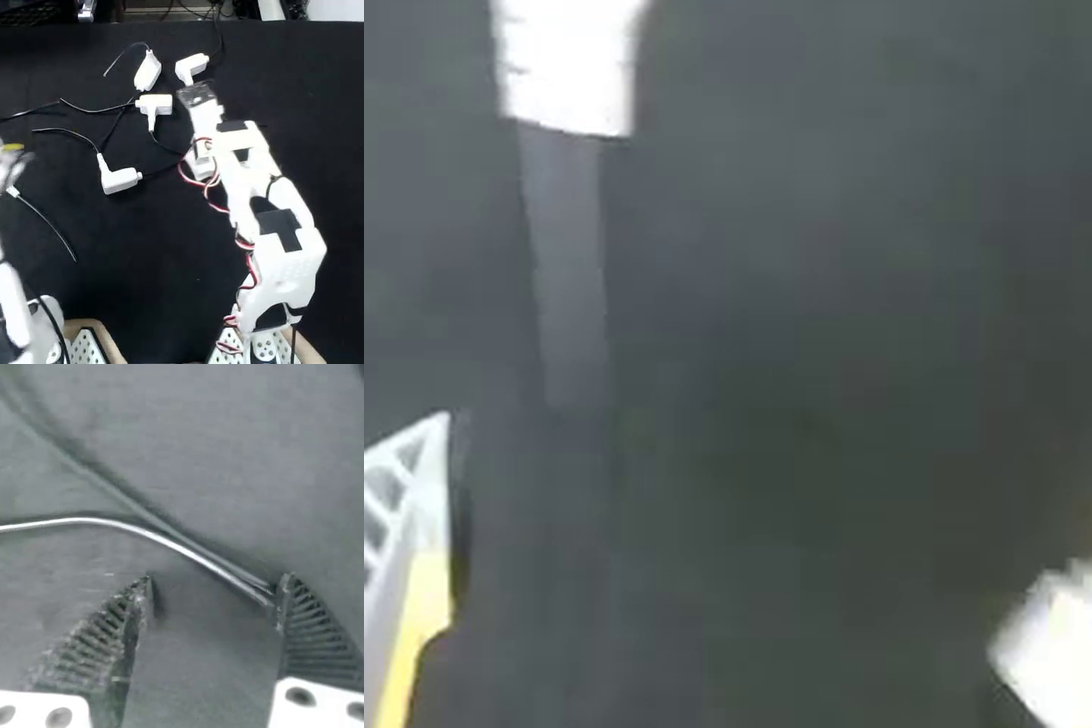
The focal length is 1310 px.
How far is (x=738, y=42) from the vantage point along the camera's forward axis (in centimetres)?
21.2

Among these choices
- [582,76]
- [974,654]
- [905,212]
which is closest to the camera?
[582,76]

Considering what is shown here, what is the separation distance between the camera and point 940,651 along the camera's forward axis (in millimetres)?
254

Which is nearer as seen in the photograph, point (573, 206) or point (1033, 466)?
point (573, 206)

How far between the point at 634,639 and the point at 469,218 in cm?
8.1

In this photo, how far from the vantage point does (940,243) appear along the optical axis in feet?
0.760

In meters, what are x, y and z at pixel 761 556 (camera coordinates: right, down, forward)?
(0.005, 0.034, 0.238)

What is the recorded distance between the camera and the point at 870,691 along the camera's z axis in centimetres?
25.2

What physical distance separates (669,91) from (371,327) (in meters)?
0.062

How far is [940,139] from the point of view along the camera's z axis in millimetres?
227

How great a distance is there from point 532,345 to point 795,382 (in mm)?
47

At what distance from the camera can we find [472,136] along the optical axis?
20.3 cm

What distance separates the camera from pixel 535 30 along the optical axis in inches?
7.92

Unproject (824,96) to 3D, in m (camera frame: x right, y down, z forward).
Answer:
(0.016, -0.044, 0.219)

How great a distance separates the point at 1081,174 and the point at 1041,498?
59 mm

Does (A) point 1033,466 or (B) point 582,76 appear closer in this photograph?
(B) point 582,76

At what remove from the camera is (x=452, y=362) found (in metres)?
0.212

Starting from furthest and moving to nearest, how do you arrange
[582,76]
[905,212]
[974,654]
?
[974,654] > [905,212] > [582,76]

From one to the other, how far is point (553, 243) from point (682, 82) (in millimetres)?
34

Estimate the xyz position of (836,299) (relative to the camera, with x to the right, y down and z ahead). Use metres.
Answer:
(0.018, -0.011, 0.229)

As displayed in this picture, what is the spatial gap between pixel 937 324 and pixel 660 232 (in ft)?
0.173

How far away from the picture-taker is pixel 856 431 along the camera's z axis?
0.777ft
